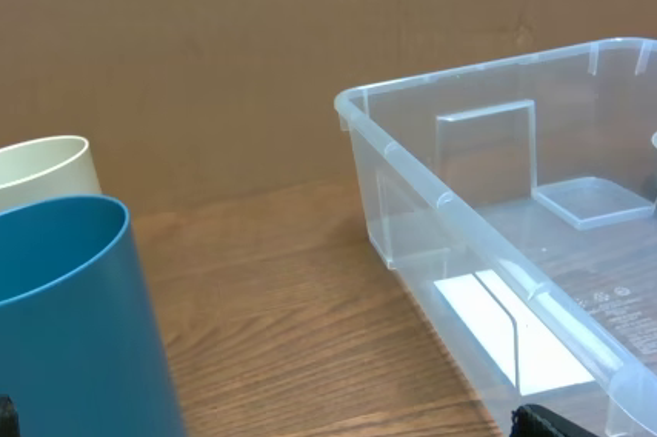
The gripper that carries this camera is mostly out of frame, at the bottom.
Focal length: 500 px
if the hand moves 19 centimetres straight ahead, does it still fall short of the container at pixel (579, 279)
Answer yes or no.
yes
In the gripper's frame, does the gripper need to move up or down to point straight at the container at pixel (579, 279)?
Move down.
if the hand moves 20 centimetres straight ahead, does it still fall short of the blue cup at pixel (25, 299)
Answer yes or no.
no
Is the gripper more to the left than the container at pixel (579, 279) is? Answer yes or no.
yes
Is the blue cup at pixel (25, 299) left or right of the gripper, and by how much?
Roughly 79 millimetres to the left.
